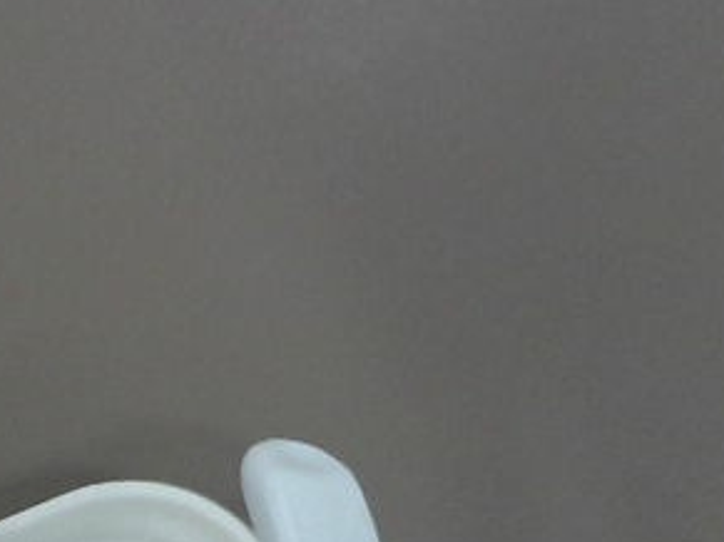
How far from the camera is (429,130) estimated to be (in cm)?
25.8

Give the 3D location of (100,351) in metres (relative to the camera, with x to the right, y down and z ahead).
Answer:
(-0.053, 0.016, 0.230)

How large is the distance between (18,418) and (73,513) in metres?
0.023

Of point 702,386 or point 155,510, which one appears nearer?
point 155,510

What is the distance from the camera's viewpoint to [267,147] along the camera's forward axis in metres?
0.248

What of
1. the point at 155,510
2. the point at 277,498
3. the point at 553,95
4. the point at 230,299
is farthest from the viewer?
the point at 553,95

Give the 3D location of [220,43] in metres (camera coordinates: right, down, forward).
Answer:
(-0.031, -0.050, 0.252)

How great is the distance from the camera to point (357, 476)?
23.6 centimetres

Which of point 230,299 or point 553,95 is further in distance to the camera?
point 553,95

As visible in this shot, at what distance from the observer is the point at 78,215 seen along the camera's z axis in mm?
236

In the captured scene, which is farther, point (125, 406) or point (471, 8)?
point (471, 8)

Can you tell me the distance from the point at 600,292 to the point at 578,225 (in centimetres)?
1.6

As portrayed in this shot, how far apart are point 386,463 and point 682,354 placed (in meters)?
0.071

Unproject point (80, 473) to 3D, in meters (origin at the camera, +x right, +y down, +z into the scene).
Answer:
(-0.055, 0.040, 0.224)

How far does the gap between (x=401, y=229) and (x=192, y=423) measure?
0.201 ft

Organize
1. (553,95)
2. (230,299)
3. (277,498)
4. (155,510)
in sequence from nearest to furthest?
1. (277,498)
2. (155,510)
3. (230,299)
4. (553,95)

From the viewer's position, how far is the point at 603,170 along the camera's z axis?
0.264 m

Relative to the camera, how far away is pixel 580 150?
0.868ft

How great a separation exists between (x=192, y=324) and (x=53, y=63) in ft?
0.210

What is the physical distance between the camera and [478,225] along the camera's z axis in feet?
0.836

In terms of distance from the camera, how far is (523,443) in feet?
0.804

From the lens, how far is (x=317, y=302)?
24.3cm

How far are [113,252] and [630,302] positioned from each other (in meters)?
0.113
